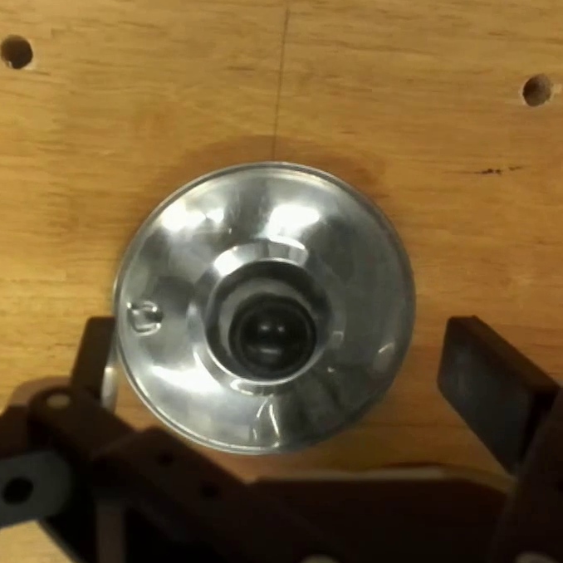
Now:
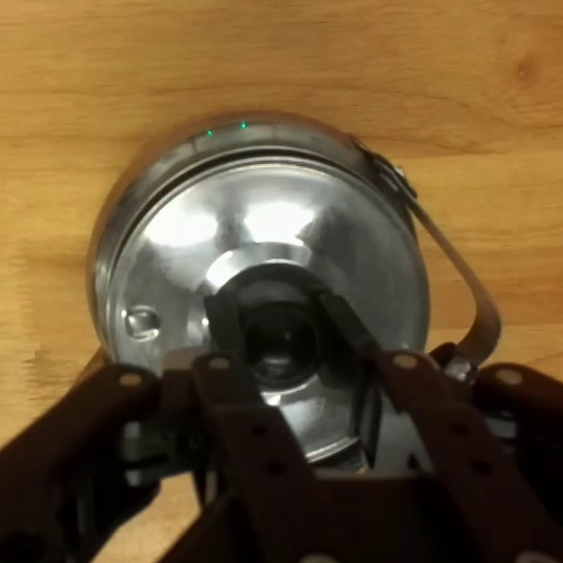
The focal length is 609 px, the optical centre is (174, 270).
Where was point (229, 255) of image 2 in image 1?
moved
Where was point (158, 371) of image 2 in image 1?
moved
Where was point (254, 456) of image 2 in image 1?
on the gripper
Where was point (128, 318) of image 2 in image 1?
moved
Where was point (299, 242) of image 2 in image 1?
moved
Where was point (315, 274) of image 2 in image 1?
moved
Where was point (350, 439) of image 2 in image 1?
moved
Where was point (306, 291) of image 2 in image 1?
moved
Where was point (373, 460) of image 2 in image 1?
on the gripper
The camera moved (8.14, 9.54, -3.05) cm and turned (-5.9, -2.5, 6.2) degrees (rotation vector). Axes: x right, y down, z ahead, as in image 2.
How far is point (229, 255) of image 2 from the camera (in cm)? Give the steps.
Same point in image 1: it moved, so can't triangulate
Depth by eye ≈ 17.1 cm
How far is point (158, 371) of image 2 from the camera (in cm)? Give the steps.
Same point in image 1: it moved, so can't triangulate
Depth by eye ≈ 17.9 cm
